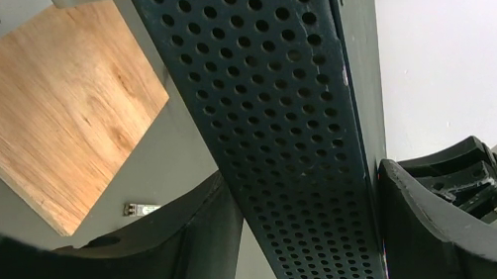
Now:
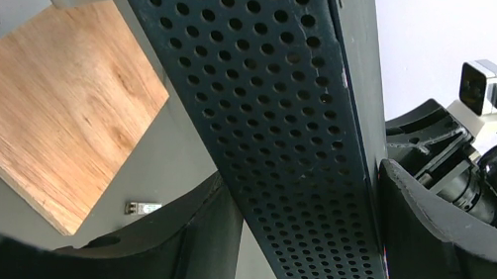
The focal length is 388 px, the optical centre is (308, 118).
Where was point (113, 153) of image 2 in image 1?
[112, 154]
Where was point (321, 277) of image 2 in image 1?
[320, 276]
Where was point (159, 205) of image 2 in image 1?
[158, 206]
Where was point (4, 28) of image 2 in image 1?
[4, 27]
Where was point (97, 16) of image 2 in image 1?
[98, 17]
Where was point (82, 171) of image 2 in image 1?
[81, 172]
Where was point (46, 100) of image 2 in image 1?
[45, 100]
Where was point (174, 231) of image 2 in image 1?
on the gripper
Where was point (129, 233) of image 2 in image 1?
on the gripper
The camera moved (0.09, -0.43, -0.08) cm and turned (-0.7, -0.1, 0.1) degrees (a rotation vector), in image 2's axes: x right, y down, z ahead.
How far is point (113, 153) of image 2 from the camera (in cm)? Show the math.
In image 1: (112, 154)
Lens distortion: small
Corrected for the turn = (112, 154) rotated by (0.7, 0.1, -0.1) degrees = (113, 150)
Disparity in y = 150 - 153 = -3 px, too small to triangulate
Estimated depth ≈ 41.6 cm
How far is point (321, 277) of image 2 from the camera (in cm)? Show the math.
In image 1: (320, 276)
Lens distortion: small
Corrected for the turn = (320, 276) rotated by (0.7, 0.1, -0.1) degrees = (321, 270)
Disparity in y = 270 - 277 = -7 px, too small to triangulate
Estimated depth ≈ 14.6 cm
